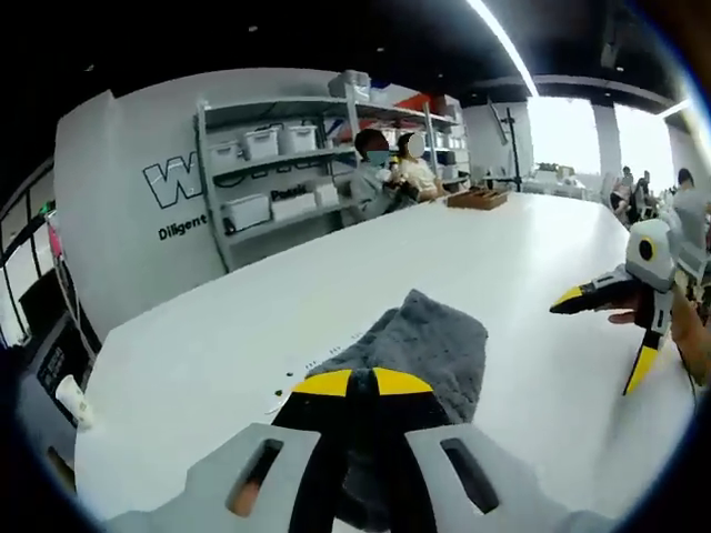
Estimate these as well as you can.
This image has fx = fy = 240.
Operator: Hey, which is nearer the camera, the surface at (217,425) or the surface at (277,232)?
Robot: surface at (217,425)
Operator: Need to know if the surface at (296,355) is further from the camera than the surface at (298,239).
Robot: No.
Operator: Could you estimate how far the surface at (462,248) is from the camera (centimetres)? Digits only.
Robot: 59.7
